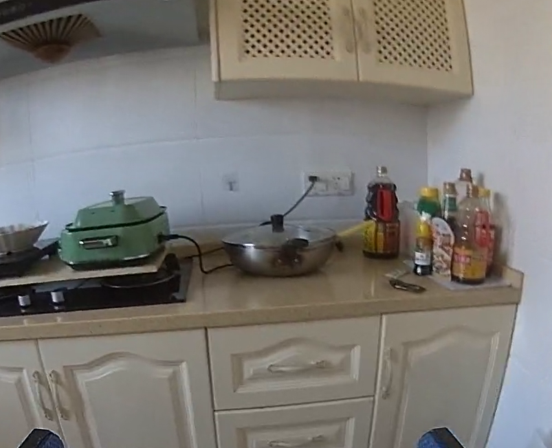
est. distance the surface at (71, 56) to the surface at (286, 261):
0.98 metres.
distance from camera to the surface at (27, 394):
0.85 metres.
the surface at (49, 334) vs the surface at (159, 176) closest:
The surface at (49, 334).
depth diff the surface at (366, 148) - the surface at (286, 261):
0.41 metres.
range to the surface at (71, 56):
1.23 metres.
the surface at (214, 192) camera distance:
1.42 metres.
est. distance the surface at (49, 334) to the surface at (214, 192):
0.74 metres.
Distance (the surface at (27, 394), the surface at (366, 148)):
1.30 metres.
